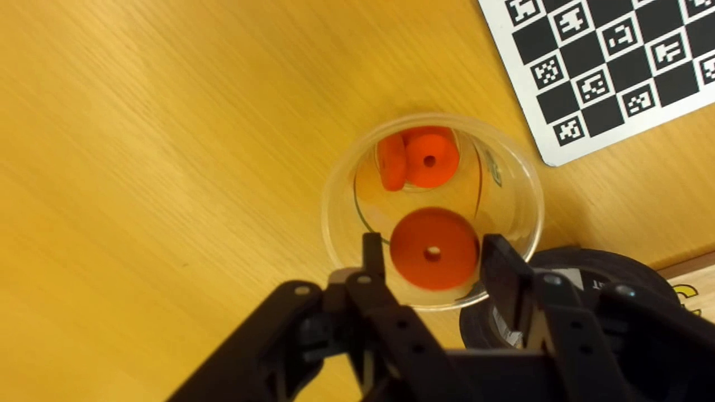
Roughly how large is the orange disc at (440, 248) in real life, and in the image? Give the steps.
Real size ≈ 3.5 cm
Endpoints: (390, 248), (478, 248)
Size in pixels = 478 - 390 = 88 px
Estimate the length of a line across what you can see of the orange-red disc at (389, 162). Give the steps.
Real size ≈ 1.6 cm
Endpoints: (379, 164), (406, 161)
Size in pixels = √((406 - 379)² + (164 - 161)²) = 27 px
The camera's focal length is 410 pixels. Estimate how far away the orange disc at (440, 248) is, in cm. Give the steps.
Distance from the camera = focal length · real size / size in pixels = 410 · 3.5 / 88 = 16.3 cm
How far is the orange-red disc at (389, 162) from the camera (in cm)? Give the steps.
Distance from the camera = focal length · real size / size in pixels = 410 · 1.6 / 27 = 24.3 cm
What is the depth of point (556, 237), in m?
0.30
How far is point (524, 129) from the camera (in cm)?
26.4
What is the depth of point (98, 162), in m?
0.30
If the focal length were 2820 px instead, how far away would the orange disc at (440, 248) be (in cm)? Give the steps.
Distance from the camera = focal length · real size / size in pixels = 2820 · 3.5 / 88 = 112.2 cm
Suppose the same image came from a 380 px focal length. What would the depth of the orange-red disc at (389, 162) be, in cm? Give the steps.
Distance from the camera = focal length · real size / size in pixels = 380 · 1.6 / 27 = 22.5 cm
